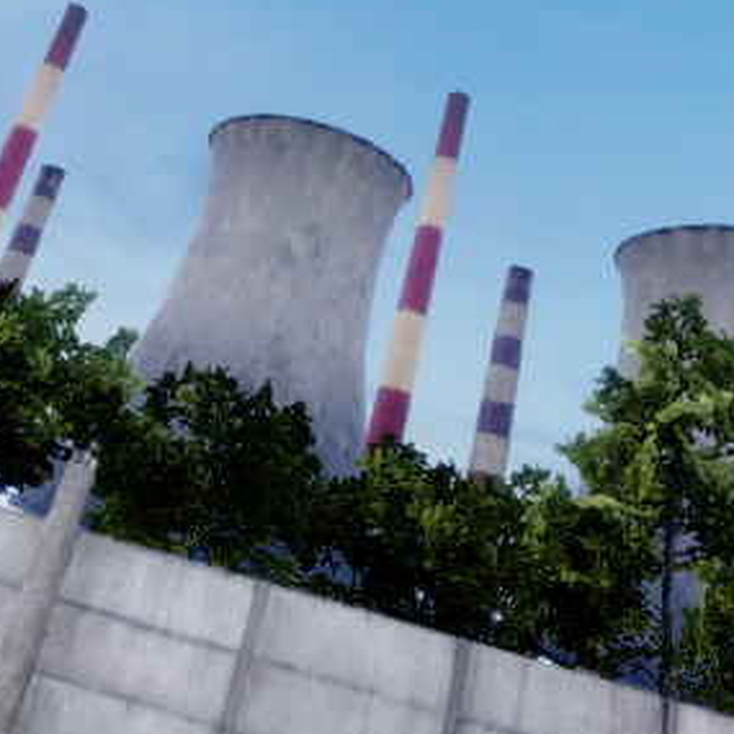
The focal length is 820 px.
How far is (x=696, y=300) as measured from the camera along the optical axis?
17.0 m

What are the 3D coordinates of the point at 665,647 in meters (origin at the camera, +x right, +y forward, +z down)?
(4.72, 14.88, 4.26)

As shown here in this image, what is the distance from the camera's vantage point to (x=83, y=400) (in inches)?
766

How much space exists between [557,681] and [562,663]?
2.80 metres

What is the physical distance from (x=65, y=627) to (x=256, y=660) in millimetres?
2712

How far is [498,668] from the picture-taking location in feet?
41.8

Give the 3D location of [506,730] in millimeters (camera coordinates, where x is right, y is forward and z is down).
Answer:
(1801, 12580, 4685)

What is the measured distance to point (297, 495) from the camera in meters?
17.0

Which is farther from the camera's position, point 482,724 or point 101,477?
point 101,477

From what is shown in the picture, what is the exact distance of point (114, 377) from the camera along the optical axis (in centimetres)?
2016

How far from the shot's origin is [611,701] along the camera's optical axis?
12.8m

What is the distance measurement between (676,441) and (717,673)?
3.63m

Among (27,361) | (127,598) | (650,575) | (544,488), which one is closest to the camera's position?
(127,598)

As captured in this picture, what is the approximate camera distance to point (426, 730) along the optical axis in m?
12.4

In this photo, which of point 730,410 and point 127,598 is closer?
point 127,598

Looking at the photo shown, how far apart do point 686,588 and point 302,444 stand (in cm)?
6816

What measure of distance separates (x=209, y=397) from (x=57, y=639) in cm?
613

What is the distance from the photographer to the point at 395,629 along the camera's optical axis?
12.6 metres

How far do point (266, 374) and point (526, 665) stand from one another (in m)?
67.0

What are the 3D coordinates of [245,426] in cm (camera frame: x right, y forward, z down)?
(-242, 1655, 100)

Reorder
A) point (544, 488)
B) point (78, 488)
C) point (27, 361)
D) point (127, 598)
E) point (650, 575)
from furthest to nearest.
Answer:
point (27, 361)
point (544, 488)
point (650, 575)
point (127, 598)
point (78, 488)

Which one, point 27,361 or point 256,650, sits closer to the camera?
point 256,650

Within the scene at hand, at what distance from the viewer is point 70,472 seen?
1157 centimetres
